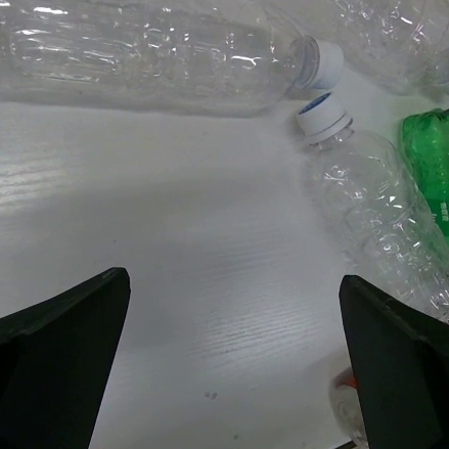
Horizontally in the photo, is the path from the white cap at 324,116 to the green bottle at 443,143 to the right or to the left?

right

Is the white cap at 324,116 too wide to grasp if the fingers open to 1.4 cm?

yes

